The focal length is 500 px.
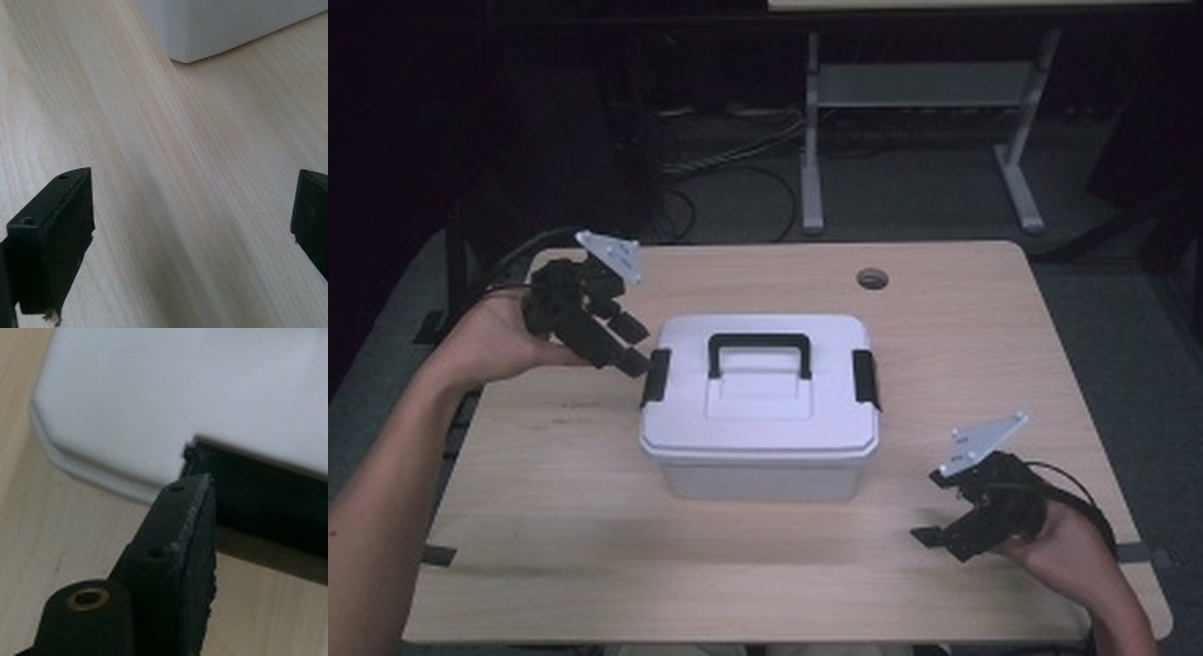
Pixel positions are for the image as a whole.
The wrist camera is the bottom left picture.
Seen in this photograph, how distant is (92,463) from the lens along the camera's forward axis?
15.5 cm

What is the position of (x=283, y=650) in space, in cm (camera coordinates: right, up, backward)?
(6.7, -8.8, -26.9)

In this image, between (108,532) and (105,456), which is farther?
(108,532)

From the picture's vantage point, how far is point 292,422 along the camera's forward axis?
14.1 centimetres

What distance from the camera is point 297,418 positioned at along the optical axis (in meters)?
0.141

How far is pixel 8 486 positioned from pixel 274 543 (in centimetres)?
21.3

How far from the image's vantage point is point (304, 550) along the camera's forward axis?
0.459 ft

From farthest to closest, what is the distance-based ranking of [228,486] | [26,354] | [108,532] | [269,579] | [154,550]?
1. [26,354]
2. [108,532]
3. [269,579]
4. [228,486]
5. [154,550]

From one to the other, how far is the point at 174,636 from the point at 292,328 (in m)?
0.107

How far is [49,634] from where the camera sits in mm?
66

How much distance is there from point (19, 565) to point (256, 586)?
0.446 ft

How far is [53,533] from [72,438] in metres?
0.161

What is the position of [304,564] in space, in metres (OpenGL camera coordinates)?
(0.043, -0.022, -0.147)

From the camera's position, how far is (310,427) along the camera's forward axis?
0.459ft

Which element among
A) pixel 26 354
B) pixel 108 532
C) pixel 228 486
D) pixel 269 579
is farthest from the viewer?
pixel 26 354

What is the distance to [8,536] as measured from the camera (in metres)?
0.311

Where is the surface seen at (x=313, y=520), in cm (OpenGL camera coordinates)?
(4.3, -0.8, -13.6)

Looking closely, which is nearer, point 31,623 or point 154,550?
point 154,550

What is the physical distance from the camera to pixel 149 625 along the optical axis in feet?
0.246

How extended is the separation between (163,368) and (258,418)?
33 mm

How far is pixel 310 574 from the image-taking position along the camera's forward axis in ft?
0.506

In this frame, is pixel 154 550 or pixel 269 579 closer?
pixel 154 550

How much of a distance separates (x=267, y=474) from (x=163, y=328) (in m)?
0.055
